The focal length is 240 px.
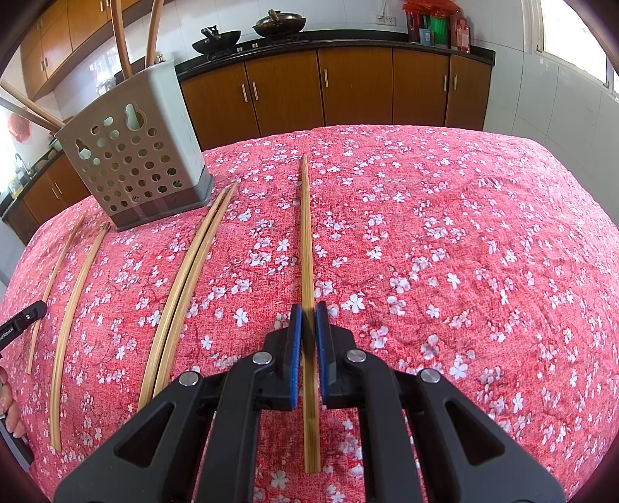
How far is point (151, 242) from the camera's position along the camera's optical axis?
18.8cm

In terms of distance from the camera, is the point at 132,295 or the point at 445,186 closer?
the point at 132,295

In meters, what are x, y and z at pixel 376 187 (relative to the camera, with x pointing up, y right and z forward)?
(0.058, 0.061, 0.205)

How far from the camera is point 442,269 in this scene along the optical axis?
13.7 centimetres

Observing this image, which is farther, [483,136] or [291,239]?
[483,136]

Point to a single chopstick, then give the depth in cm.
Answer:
(306, 232), 17.0 cm

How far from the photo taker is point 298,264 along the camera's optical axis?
156mm

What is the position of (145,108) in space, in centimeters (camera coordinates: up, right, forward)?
(11.3, -12.9, 12.9)

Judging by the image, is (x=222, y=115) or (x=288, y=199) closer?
(x=288, y=199)

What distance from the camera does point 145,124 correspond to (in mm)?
140

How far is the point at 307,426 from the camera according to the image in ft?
0.298

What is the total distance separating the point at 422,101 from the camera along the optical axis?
3.718ft

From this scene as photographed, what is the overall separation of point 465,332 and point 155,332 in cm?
19.2

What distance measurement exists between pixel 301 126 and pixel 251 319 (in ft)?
4.482

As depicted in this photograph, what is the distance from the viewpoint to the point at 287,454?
0.082 meters

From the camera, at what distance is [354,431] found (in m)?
0.086

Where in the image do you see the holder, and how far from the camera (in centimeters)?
(135,154), 15.8 centimeters

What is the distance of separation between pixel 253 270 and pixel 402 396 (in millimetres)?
119

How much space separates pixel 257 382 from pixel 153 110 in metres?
0.197
